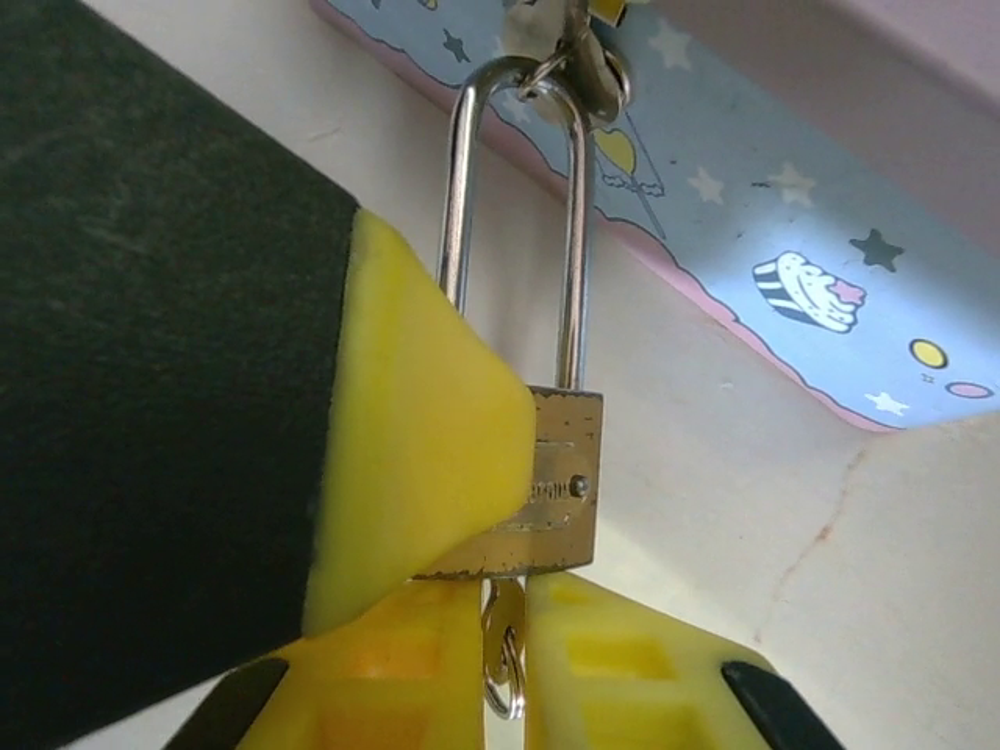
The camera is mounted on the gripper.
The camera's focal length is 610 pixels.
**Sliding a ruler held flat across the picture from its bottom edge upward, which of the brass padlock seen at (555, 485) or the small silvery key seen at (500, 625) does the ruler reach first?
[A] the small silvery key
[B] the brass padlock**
A

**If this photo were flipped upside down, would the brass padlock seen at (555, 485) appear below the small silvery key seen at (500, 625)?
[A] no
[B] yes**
B

